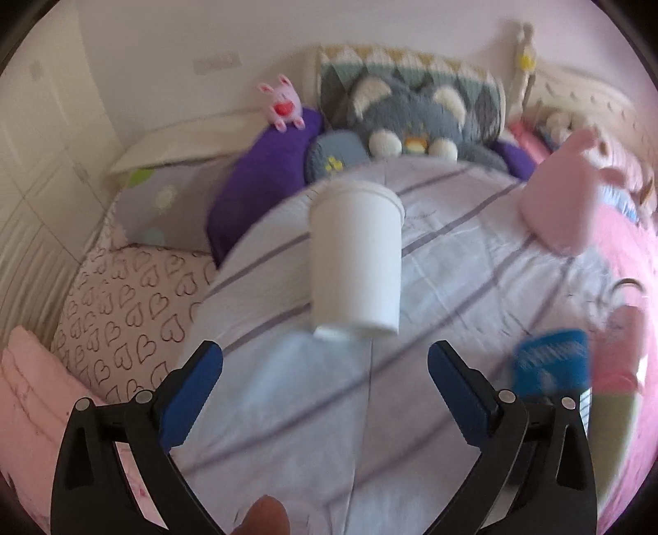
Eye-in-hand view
As far as I can tell, pixel (211,328) is 7.2 inches from the camera.
As far as I can tell, pixel (170,364) is 22.4 inches from the camera.
As far as I can tell, pixel (307,231) is 9.0 inches from the camera.
As far as I can tell, pixel (441,222) is 9.1 inches from the camera.
As far as I can tell, pixel (310,151) is 25.6 inches from the camera.
